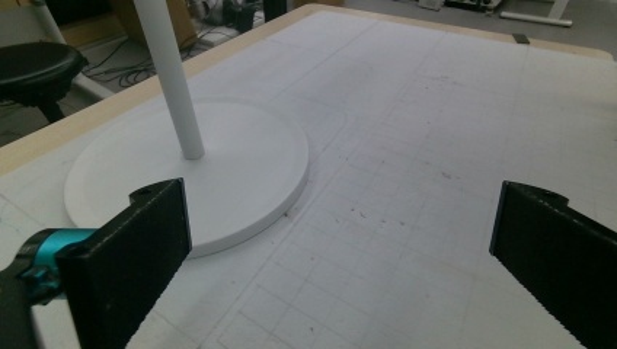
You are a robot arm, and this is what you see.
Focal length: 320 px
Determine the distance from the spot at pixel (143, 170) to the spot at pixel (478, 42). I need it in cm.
55.0
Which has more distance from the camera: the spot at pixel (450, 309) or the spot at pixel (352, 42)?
spot at pixel (352, 42)
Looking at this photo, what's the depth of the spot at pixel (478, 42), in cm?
53.3
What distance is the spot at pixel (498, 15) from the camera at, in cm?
270.0
